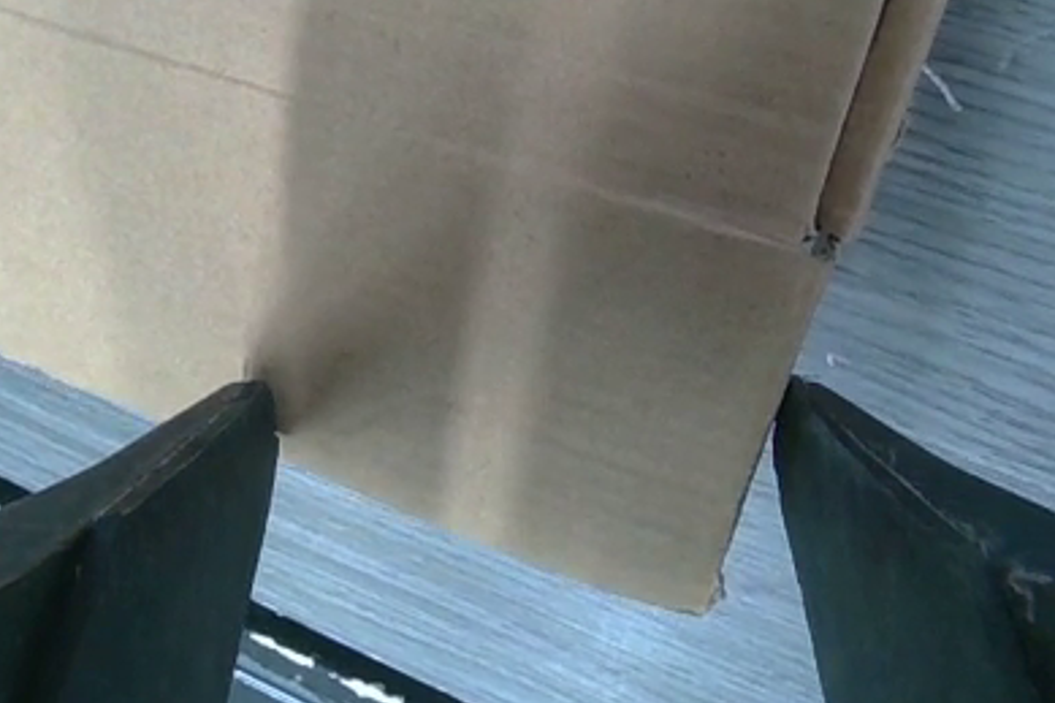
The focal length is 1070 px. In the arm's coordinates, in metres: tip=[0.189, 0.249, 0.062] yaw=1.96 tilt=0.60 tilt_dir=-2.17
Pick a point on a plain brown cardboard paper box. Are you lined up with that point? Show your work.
Plain brown cardboard paper box: pixel (386, 12)
Where the gripper would land if lowered vertically: (515, 398)
Error right in the image ≈ -0.009 m
Error up in the image ≈ 0.054 m
Image right, in the arm's axes = (cos(yaw), sin(yaw)) = (cos(1.96), sin(1.96)) = (-0.379, 0.925)
Image up, in the arm's axes = (-sin(yaw), cos(yaw)) = (-0.925, -0.379)
Move = error right × image right + error up × image up = -0.009 × (-0.379, 0.925) + 0.054 × (-0.925, -0.379) = (-0.047, -0.029) m
Target = tip + move = (0.189, 0.249) + (-0.047, -0.029) = (0.142, 0.220) m
Distance to move = √((-0.047)² + (-0.029)²) = 0.055 m
Lined up (within 0.02 m)? 0.055 ≥ 0.02, so no
